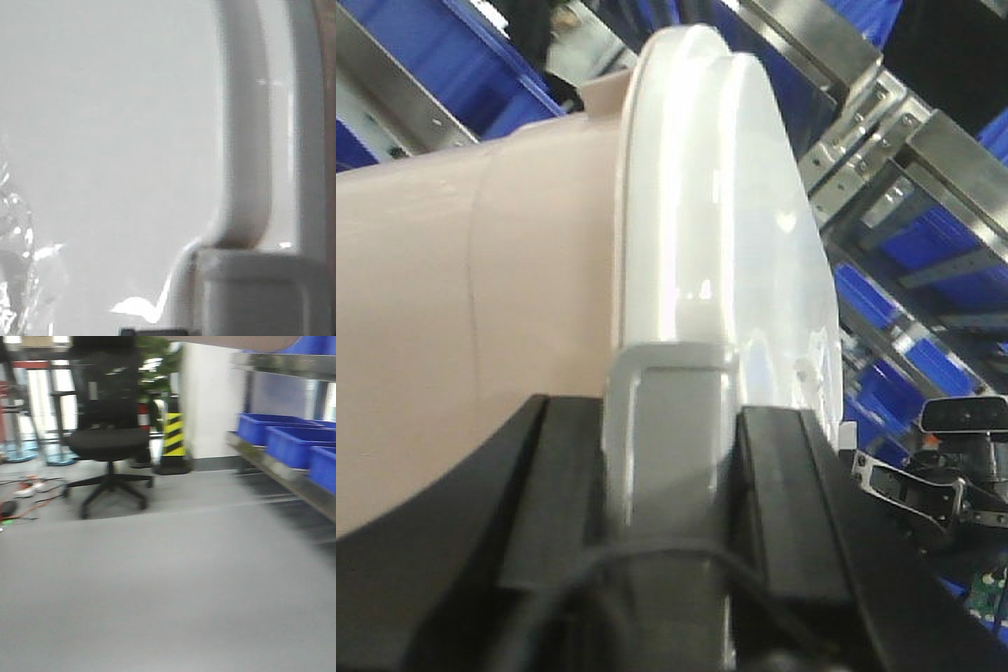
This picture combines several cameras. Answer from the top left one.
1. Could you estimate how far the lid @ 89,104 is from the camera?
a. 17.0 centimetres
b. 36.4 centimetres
a
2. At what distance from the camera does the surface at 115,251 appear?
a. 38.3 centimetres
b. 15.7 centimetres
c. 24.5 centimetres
b
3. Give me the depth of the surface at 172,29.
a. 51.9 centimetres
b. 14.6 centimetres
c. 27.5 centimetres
b
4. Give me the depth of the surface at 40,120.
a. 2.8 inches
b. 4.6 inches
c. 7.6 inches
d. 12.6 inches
c
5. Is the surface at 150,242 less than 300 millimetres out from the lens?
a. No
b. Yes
b
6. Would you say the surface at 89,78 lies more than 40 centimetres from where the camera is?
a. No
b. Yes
a
